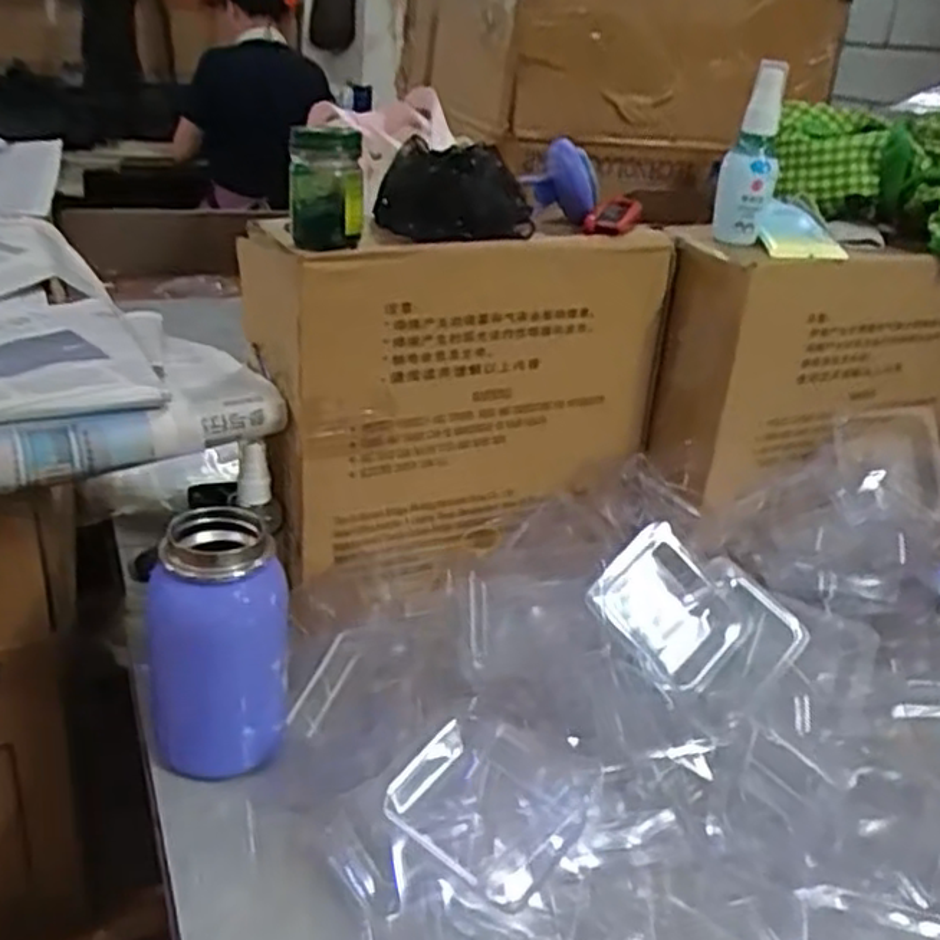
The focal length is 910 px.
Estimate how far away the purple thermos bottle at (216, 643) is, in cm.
51.4
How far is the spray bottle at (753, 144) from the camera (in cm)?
64.2
